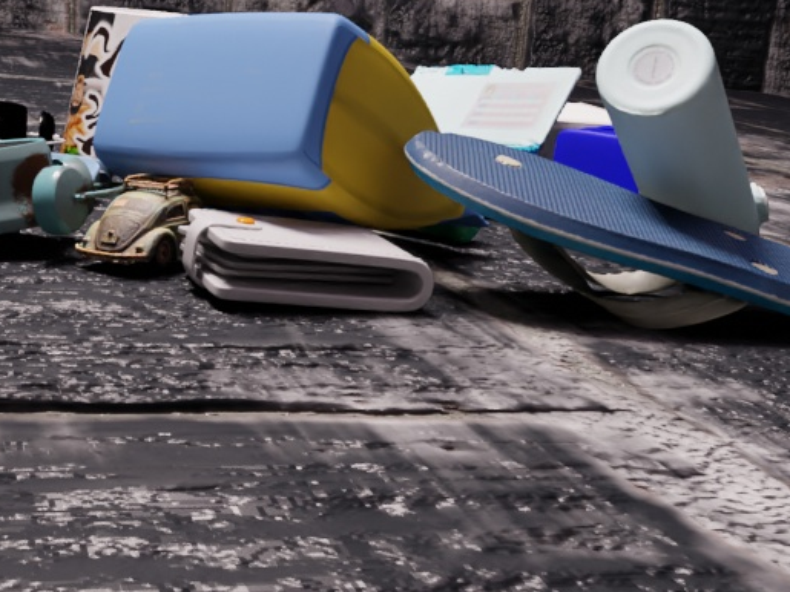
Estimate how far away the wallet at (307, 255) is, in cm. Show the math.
Edge pixels: (180, 250), (433, 280)
Real size ≈ 13.5 cm
Size in the image = sqrt((433 - 180)^2 + (280 - 250)^2) = 255 px
Focal length ≈ 1410 px
Distance from the camera = focal length * real size / size in the image = 1410 * 13.5 / 255 = 74.6 cm
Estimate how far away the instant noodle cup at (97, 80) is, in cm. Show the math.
Edge pixels: (156, 10), (64, 153)
Real size ≈ 13.5 cm
Size in the image = sqrt((156 - 64)^2 + (153 - 10)^2) = 170 px
Distance from the camera = focal length * real size / size in the image = 1410 * 13.5 / 170 = 112.0 cm
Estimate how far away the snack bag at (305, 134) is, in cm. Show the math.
Edge pixels: (94, 153), (465, 211)
Real size ≈ 22.7 cm
Size in the image = sqrt((465 - 94)^2 + (211 - 153)^2) = 376 px
Distance from the camera = focal length * real size / size in the image = 1410 * 22.7 / 376 = 85.1 cm
